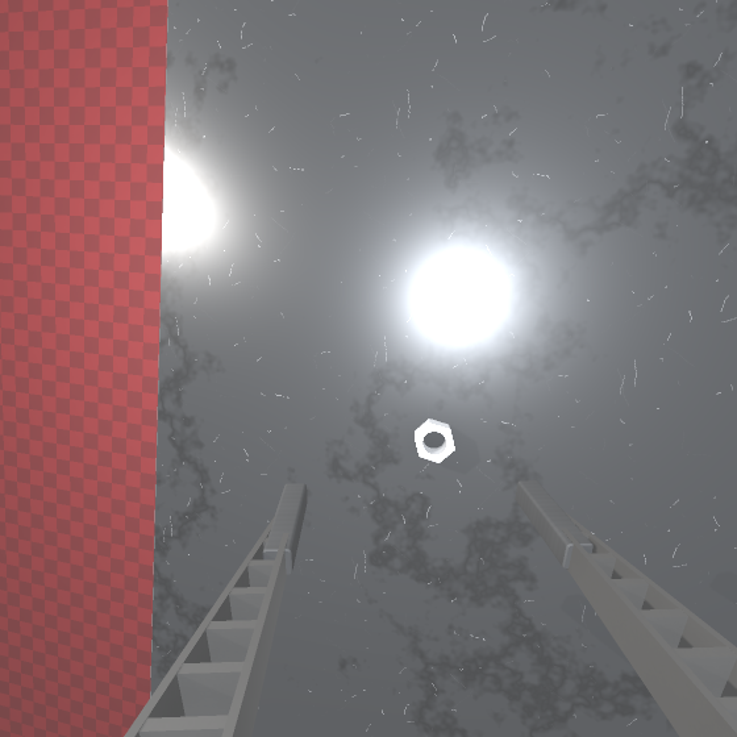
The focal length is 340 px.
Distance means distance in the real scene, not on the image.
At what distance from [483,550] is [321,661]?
167mm

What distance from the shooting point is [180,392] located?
276 millimetres

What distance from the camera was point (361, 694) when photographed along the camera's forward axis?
0.28 m

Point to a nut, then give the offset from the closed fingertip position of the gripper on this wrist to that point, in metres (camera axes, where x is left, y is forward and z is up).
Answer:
(440, 450), offset (-0.031, 0.082, -0.001)

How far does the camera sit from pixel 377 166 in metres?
0.24

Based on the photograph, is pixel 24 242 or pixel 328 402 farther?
pixel 24 242

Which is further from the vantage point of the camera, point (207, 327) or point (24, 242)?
point (24, 242)

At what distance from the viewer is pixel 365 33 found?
0.758 feet

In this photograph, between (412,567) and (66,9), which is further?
(66,9)

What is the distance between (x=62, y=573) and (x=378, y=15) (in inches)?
62.89

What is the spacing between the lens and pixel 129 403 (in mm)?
995

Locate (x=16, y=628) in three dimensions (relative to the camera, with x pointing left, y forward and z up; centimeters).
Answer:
(119.2, 113.6, -88.0)

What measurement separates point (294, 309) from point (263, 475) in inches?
5.33

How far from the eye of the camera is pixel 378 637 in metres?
0.27

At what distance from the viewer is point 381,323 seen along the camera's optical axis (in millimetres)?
247

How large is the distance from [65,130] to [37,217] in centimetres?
25.8

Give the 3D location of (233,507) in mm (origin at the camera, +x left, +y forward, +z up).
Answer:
(112, 278, -115)

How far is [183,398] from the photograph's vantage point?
0.28 metres
